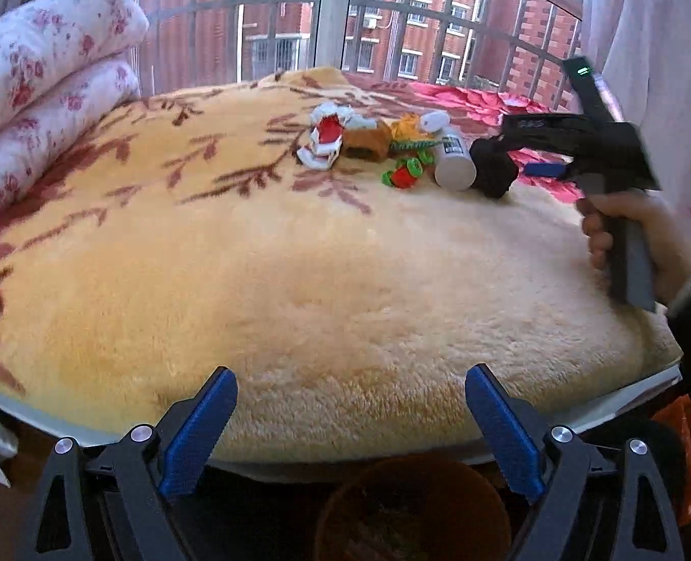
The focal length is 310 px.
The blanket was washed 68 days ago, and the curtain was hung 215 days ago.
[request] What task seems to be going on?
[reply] Small items and litter on a blanket seem to be getting cleared up with grippers.
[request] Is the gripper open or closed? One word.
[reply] Open
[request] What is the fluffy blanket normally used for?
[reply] It is normally used to keep someone warm or to cover a bed.
[request] In this picture, how far from the camera is the small red-and-green plastic scrap located at (x=404, y=173) in cm? Round it. Answer in a sentence.
[reply] It's about 30 cm away.
[request] Let me know the depth of the spot located at (x=409, y=133). Use cm. Round it. Answer in a sentence.
[reply] It's about 31 cm away.
[request] The crumpled white-and-red paper wrapper located at (x=326, y=136) is how far from the camera in cm? Round it. Tell me briefly.
[reply] Close to 30 cm.
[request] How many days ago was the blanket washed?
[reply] The blanket was washed 68 days ago.
